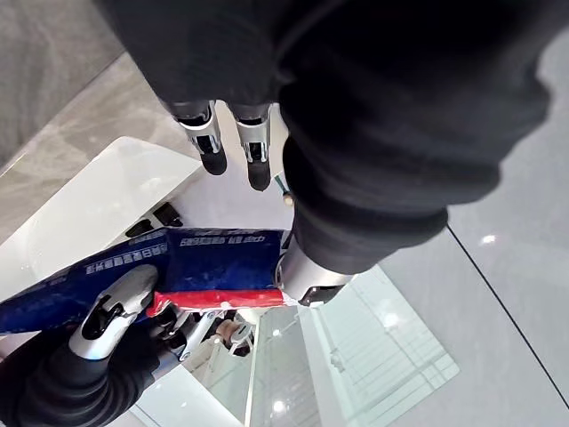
Looking at this photo, what's the depth of point (161,89)? In millimetres, please.
Approximately 83 millimeters.
Give the depth of point (401,208) relative to the camera. In millimetres, please.
It's roughly 68 millimeters from the lens.
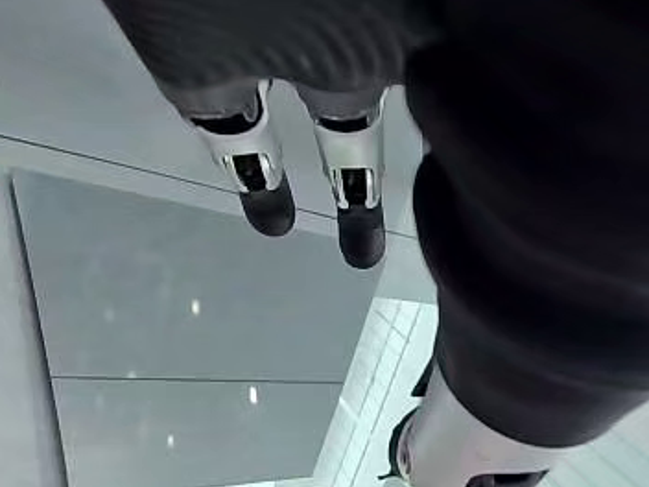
Looking at this photo, what's the depth of point (211,360)? In millimetres, please.
Approximately 462 millimeters.
Give the depth of point (225,323) relative to the camera. In millimetres, please.
It's roughly 525 millimeters from the lens.
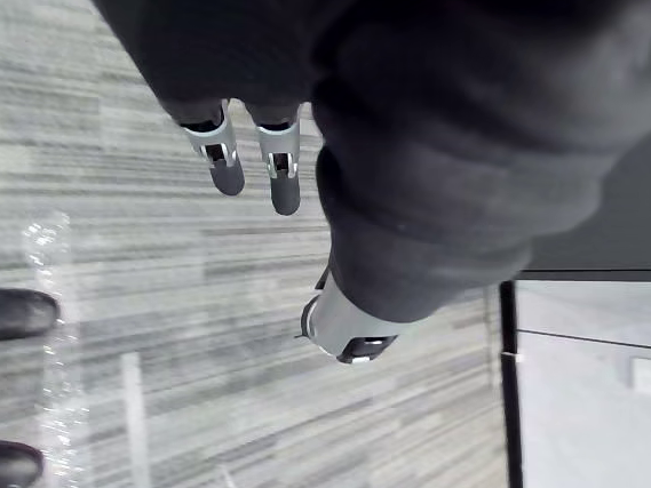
Looking at this photo, what's the depth of point (199,297)? In millimetres, please.
Approximately 582 millimeters.
Give the depth of point (40,327) relative to the camera. In millimetres, please.
It's roughly 462 millimeters from the lens.
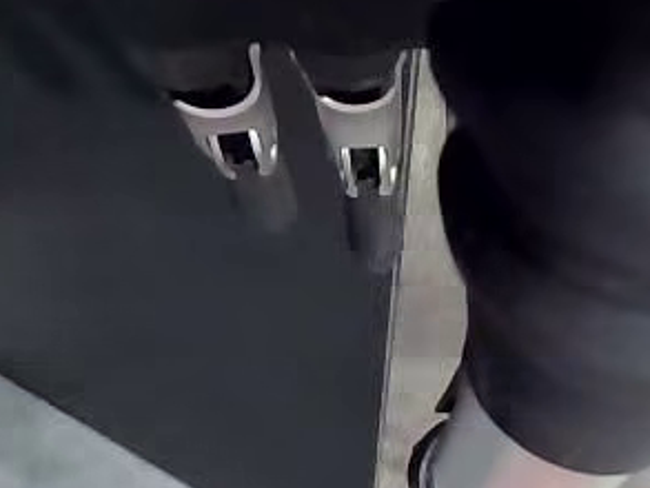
Looking at this photo, what's the depth of point (225,96)? In millimetres, please.
Approximately 152 millimeters.
Give the depth of point (247,205) relative to the camera. In millimetres, please.
It's roughly 201 millimeters from the lens.
